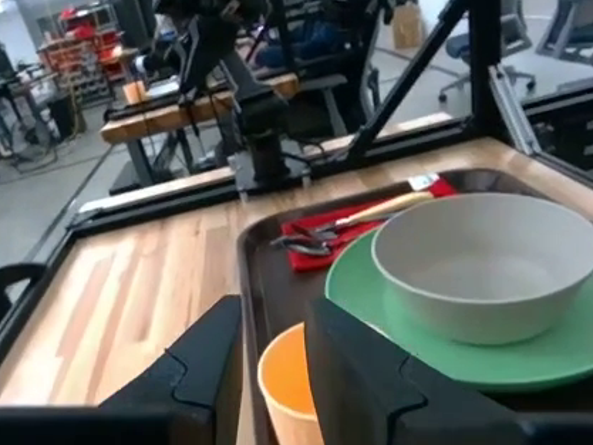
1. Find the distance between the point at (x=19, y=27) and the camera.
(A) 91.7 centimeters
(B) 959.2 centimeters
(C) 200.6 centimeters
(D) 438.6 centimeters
D
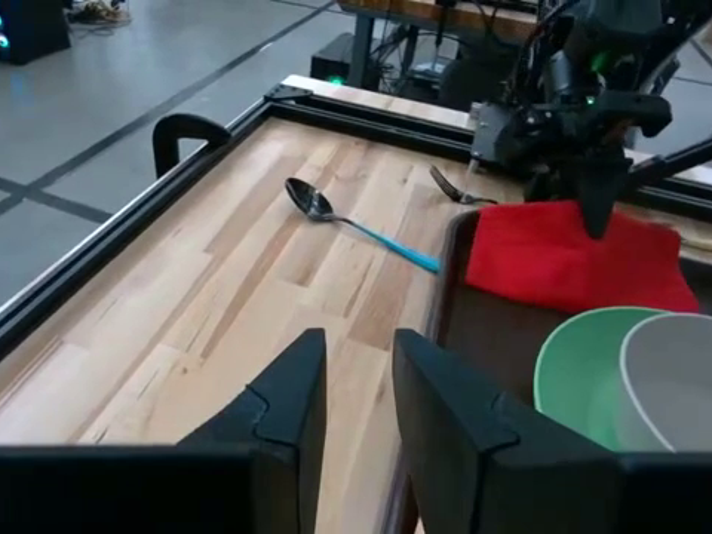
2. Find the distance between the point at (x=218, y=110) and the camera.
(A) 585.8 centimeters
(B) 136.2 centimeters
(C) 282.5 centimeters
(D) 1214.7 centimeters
C
